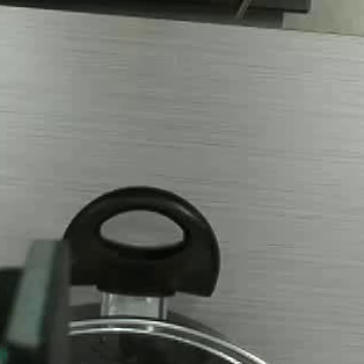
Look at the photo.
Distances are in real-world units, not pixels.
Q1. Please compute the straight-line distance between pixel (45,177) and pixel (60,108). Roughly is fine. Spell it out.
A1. Five centimetres.

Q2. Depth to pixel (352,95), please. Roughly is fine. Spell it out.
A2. Fifty-four centimetres.

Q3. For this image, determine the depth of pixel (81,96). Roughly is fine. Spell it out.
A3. Fifty-three centimetres.

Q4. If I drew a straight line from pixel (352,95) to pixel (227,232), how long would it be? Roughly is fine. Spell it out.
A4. Twelve centimetres.

